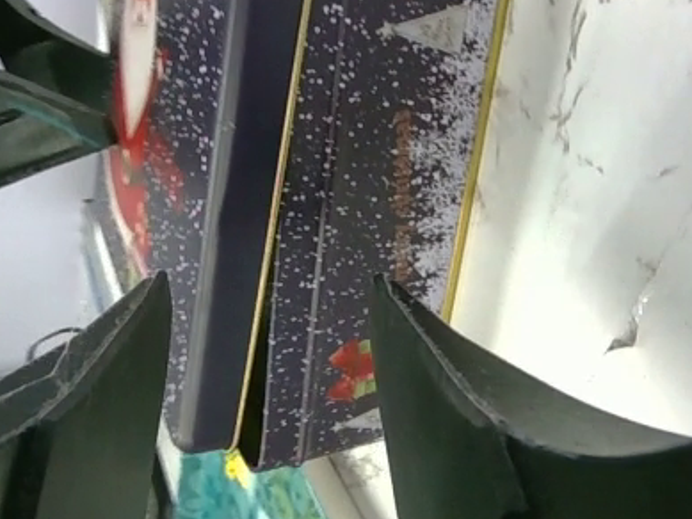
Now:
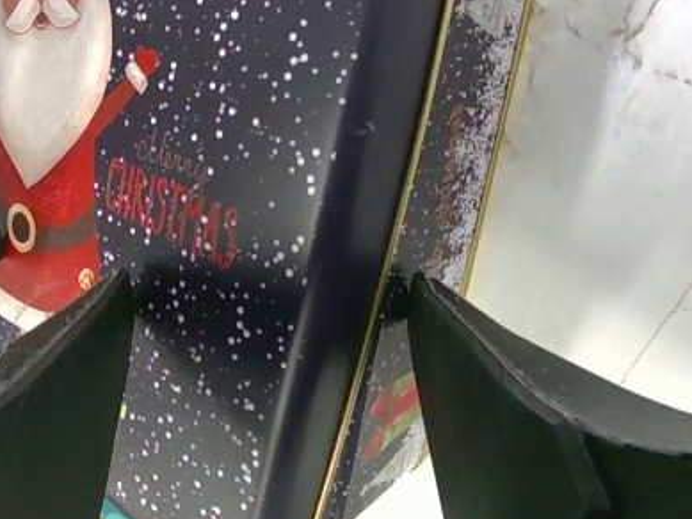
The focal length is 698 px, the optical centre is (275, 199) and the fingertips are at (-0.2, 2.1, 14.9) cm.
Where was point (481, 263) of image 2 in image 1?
[460, 305]
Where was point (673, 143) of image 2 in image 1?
[589, 225]
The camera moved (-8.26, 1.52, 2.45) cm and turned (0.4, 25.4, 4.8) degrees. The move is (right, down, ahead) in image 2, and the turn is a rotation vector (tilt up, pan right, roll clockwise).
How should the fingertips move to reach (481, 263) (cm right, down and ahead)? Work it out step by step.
Same point in image 1: (460, 305)
Lens distortion: small
Corrected for the turn = (460, 305) rotated by (-0.4, -25.4, -4.8) degrees = (154, 305)
Disparity in x = 154 - 481 = -327 px
Pixels from centre = 154 - 275 = -121 px
Depth = (focal length × move right - pixels from centre × move ahead) / disparity = (698 × (-8.26) - (-121) × 2.45) / (-327) = (-5765.48 - (-296.45)) / (-327) = -5469.03 / (-327) = 16.7 cm
Right of the camera = (x - centre x) × depth / focal length = (481 - 275) × 16.7 / 698 = 4.9 cm
Down from the camera = (y - centre y) × depth / focal length = (263 - 199) × 16.7 / 698 = 1.5 cm
Offset = (right, down, depth) - fingertips = (4.9, 1.5, 16.7) - (-0.2, 2.1, 14.9) = (5.1, -0.6, 1.8) cm
If I closed now, would that point be between the fingertips? no
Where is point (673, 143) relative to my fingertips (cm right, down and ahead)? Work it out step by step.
Same point in image 1: (589, 225)
Lens distortion: small
Corrected for the turn = (589, 225) rotated by (-0.4, -25.4, -4.8) degrees = (262, 216)
Disparity in x = 262 - 673 = -411 px
Pixels from centre = 262 - 275 = -13 px
Depth = (focal length × move right - pixels from centre × move ahead) / disparity = (698 × (-8.26) - (-13) × 2.45) / (-411) = (-5765.48 - (-31.85)) / (-411) = -5733.63 / (-411) = 14.0 cm
Right of the camera = (x - centre x) × depth / focal length = (673 - 275) × 14.0 / 698 = 8.0 cm
Down from the camera = (y - centre y) × depth / focal length = (143 - 199) × 14.0 / 698 = -1.1 cm
Offset = (right, down, depth) - fingertips = (8.0, -1.1, 14.0) - (-0.2, 2.1, 14.9) = (8.2, -3.2, -0.9) cm
If I closed now, would that point be between the fingertips? no
